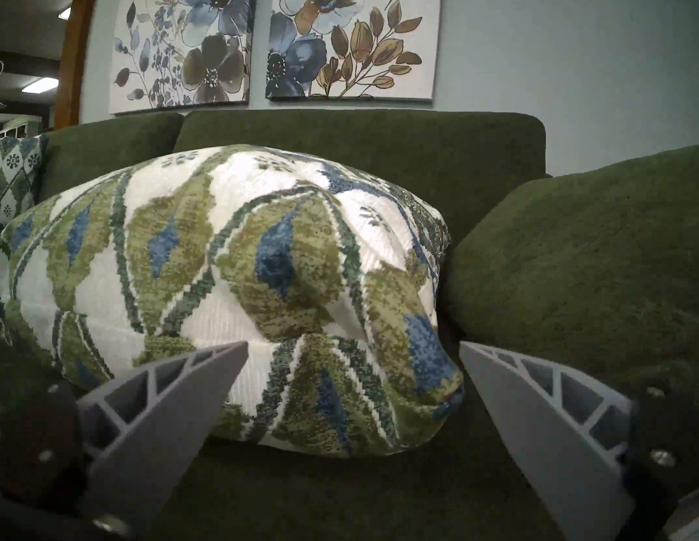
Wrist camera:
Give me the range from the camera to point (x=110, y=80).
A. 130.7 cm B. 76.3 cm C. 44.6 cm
A. 130.7 cm
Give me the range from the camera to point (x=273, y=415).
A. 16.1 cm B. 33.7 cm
A. 16.1 cm
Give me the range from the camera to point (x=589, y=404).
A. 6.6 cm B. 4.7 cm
A. 6.6 cm
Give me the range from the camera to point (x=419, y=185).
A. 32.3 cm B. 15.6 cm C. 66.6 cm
C. 66.6 cm
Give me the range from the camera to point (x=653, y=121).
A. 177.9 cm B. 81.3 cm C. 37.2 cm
B. 81.3 cm
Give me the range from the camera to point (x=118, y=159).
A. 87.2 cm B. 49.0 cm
A. 87.2 cm
